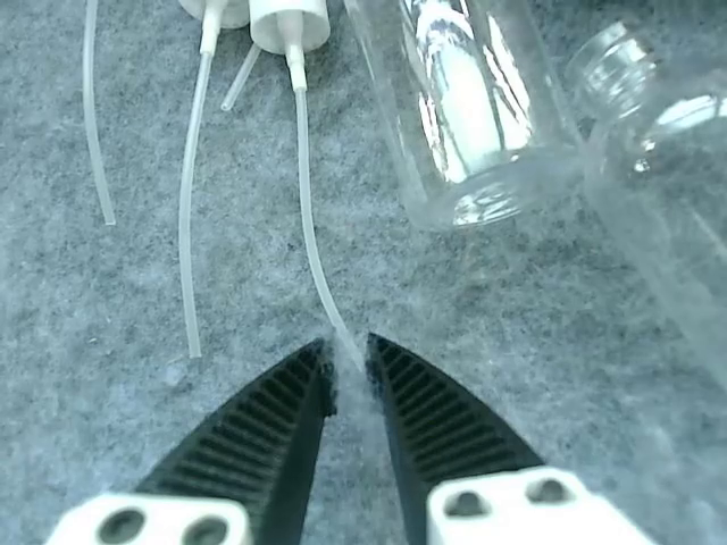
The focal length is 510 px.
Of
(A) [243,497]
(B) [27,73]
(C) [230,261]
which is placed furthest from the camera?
(B) [27,73]

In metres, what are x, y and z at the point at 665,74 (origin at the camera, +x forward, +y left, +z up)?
(0.138, -0.081, 0.052)

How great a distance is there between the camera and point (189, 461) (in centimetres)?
8.8

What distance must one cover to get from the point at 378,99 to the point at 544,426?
103 millimetres

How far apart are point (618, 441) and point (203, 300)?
12.0 cm

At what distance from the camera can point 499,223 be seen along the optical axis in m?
0.142

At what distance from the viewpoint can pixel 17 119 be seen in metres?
0.183

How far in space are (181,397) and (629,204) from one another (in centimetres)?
13.7

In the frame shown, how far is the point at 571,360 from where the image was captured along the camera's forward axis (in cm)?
13.2

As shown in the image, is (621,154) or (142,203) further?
(142,203)

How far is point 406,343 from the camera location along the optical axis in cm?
14.1

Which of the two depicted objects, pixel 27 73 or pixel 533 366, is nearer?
pixel 533 366

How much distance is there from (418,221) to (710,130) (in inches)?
3.12

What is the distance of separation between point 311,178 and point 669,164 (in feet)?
0.321

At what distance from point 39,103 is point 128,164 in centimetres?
4.6

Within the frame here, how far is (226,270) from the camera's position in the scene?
15.6cm

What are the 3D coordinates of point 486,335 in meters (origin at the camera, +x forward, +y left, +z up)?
(0.137, -0.033, -0.018)

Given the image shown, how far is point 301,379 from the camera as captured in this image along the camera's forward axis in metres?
0.117

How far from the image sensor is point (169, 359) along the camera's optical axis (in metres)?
0.156

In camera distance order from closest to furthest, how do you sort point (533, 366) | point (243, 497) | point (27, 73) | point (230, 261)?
point (243, 497) < point (533, 366) < point (230, 261) < point (27, 73)

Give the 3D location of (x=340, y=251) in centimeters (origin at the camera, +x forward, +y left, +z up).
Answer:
(14.9, 0.6, 0.5)

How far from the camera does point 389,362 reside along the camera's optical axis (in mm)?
121

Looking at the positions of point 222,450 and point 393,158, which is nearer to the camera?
point 222,450
